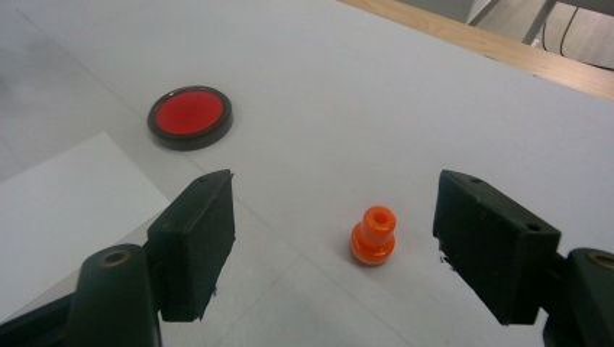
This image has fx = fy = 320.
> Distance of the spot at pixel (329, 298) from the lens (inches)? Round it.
7 in
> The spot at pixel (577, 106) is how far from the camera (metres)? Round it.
0.29 m
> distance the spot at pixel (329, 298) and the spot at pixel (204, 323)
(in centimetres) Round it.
7 cm
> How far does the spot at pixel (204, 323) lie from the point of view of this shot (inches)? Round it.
7 in
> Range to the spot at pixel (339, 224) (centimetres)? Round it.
21 cm
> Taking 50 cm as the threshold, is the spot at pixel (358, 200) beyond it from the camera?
No
